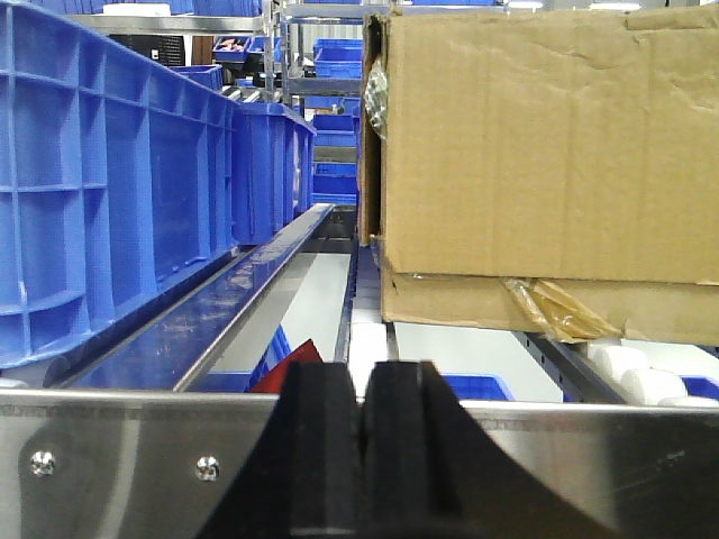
What's the distance to point 127,475 from the camera position? Round it. Answer in a sentence. Point 127,475 sits 8 in from the camera.
What is the distance between point 29,203 and point 311,478, measured point to point? Round it. Answer in a sentence. In the real scene, point 29,203 and point 311,478 are separated by 10 in, point to point.
How much larger is the depth of point 221,164 than that of point 29,203? Round it. Answer in a sentence. How much farther point 221,164 is than point 29,203 from the camera: 12 in.
How far off is point 311,478 from whoever took this picture? Round it. Answer in a sentence. Seen from the camera, point 311,478 lies at a depth of 3 in.
Point 343,483 or point 512,63, which one's closer? Answer in a sentence. Of point 512,63 and point 343,483, the one in front from the camera's view is point 343,483.
